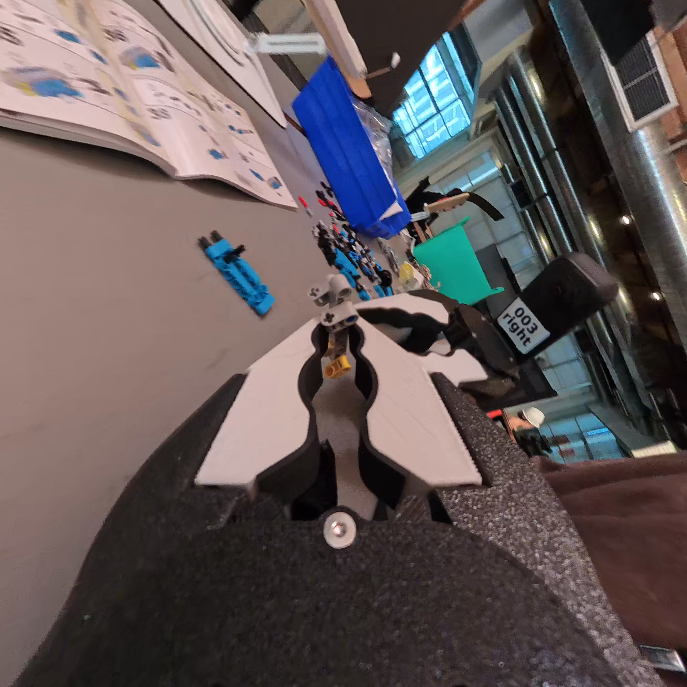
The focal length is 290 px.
Prompt: Looking at this photo, what's the depth of the spot at x=315, y=463?
Response: 73mm

Prompt: I want the depth gap: how far behind the blue bin @ x=345, y=156 is the spot at x=280, y=10?
Response: 2587mm

Prompt: How much distance separates the camera from the grey beam assembly @ x=334, y=312?
Response: 119mm

Prompt: What's the camera's distance to the spot at x=98, y=41?
Response: 172mm

Prompt: Of the spot at x=573, y=16 and the grey table @ x=111, y=297, which lies nearer to the camera?
Response: The grey table @ x=111, y=297

Prompt: is the spot at x=337, y=179 behind the spot at x=550, y=76 depth-wise
Response: No

